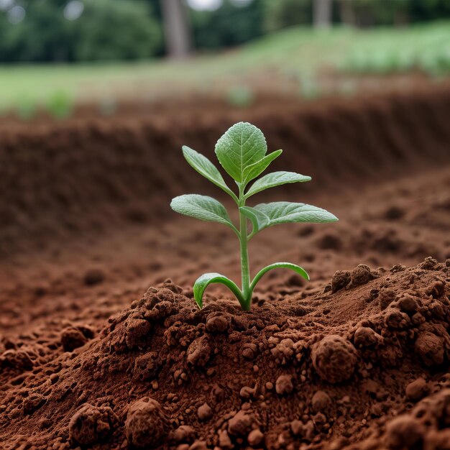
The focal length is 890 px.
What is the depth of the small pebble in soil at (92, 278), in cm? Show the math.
Endpoints: (83, 277), (105, 277)
True span ~ 2.1 cm
Span in the image = 105 - 83 = 22 px
Depth = focal length * true span / span in the image = 890 * 2.1 / 22 = 85.0 cm
